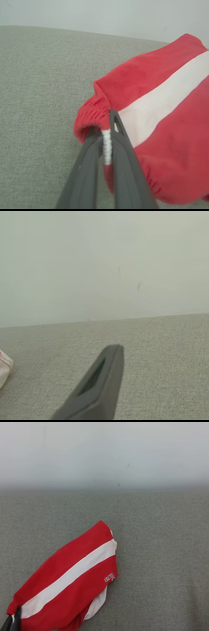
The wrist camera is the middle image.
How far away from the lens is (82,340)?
0.43 meters

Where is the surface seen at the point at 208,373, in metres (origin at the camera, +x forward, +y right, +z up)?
(0.293, 0.101, -0.057)

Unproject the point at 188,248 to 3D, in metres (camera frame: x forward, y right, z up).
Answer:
(0.566, 0.152, 0.127)

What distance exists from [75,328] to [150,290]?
8.09 inches

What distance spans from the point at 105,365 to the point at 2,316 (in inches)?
26.61

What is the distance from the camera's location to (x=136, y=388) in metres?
0.30

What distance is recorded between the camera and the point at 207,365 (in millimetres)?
305

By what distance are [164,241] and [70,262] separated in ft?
0.62

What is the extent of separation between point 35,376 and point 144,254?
0.33m

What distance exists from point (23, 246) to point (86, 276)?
0.420 feet

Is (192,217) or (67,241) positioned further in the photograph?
(67,241)

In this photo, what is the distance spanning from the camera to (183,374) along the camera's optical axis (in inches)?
11.82

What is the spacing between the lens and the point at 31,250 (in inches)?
26.21

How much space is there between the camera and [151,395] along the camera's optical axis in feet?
0.93

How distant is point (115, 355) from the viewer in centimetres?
10.6

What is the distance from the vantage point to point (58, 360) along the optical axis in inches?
15.15

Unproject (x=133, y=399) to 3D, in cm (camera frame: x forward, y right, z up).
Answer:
(28.6, 2.6, -7.7)

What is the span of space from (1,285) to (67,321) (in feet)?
0.47

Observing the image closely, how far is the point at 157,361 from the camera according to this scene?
1.101 feet
